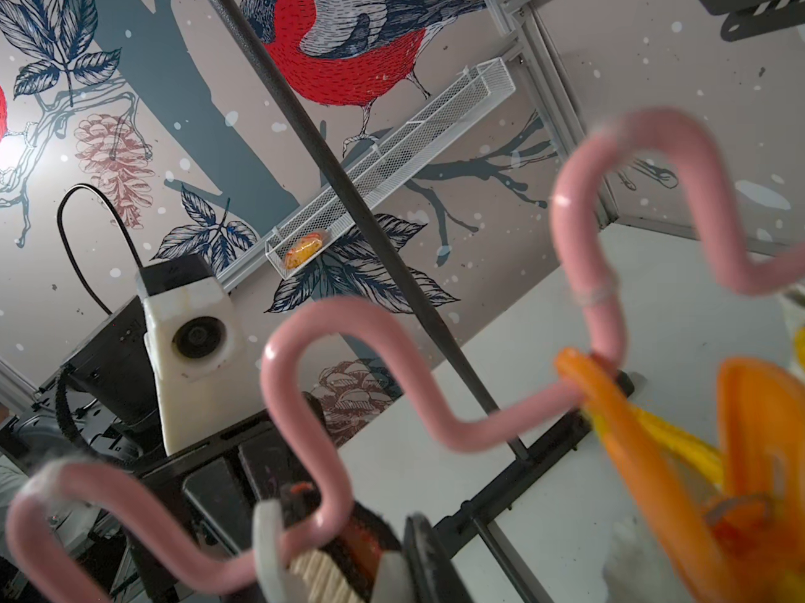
The white clothespin at column 389, row 594 — depth? Round it. Say it as you would aloud.
Seven centimetres.
